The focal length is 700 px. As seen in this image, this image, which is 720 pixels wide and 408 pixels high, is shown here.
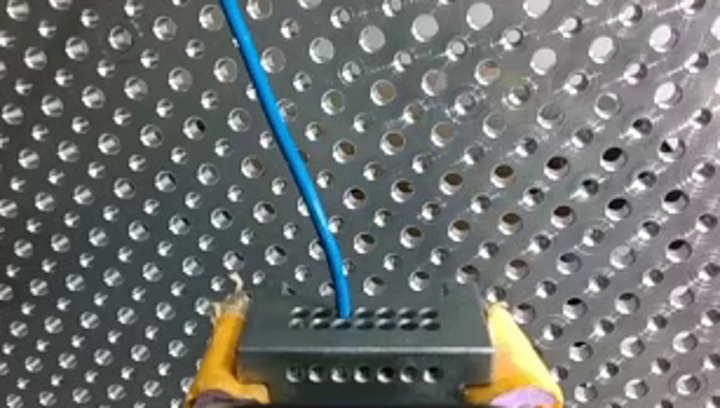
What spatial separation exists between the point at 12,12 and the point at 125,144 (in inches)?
2.65

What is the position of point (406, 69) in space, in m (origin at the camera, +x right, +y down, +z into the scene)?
(0.018, -0.051, 0.269)

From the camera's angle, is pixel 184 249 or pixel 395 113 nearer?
pixel 395 113

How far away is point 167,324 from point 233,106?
0.111m

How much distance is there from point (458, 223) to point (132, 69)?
0.146m

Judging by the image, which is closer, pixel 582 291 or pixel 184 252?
pixel 582 291

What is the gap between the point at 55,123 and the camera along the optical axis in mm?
302

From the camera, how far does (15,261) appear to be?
0.330m

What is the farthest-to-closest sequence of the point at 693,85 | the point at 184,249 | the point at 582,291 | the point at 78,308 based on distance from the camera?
the point at 78,308
the point at 184,249
the point at 582,291
the point at 693,85

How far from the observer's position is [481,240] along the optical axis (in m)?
0.285

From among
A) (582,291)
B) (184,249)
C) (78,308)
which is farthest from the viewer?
(78,308)

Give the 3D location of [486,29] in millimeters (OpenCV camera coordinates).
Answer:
(46, -63, 259)

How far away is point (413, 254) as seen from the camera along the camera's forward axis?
0.292 metres

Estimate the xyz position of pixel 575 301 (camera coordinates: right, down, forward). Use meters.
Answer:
(0.089, 0.040, 0.291)

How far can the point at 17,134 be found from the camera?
0.307 m

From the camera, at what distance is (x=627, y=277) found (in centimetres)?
28.0

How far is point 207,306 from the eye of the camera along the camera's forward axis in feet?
1.047

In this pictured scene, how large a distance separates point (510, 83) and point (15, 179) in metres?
0.219

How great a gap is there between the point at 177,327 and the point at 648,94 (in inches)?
8.75

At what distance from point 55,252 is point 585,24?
0.246 meters

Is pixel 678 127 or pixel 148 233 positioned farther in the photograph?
pixel 148 233

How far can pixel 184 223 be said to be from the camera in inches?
12.23

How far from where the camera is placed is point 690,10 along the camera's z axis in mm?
246
